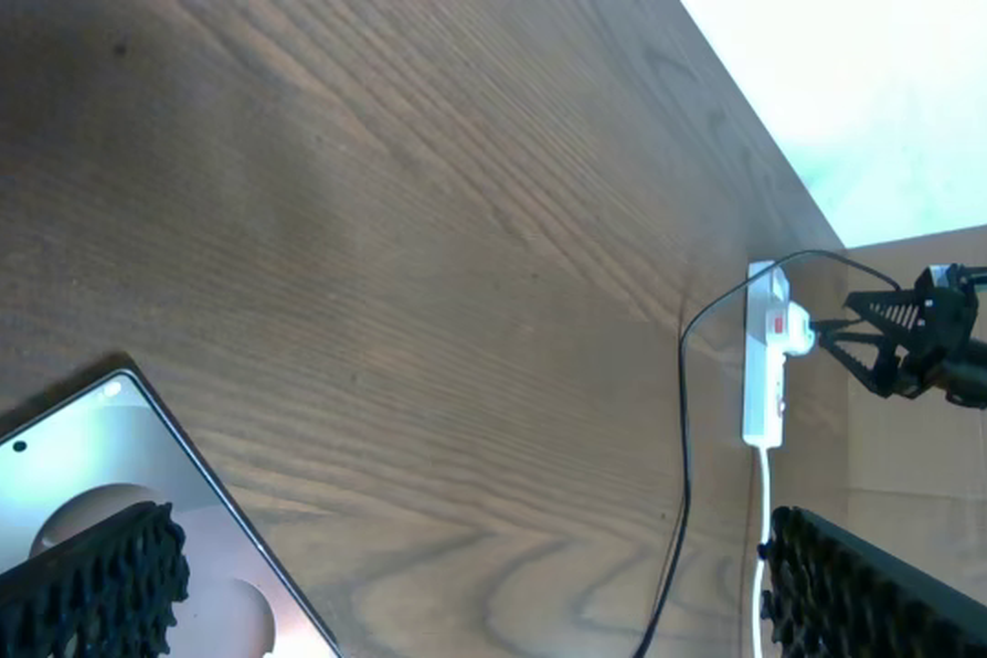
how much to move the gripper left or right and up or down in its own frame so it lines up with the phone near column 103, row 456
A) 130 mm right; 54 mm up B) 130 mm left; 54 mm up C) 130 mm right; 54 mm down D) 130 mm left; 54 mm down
D) 130 mm left; 54 mm down
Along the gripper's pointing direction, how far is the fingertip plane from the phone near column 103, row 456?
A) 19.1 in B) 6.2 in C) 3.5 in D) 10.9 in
C) 3.5 in
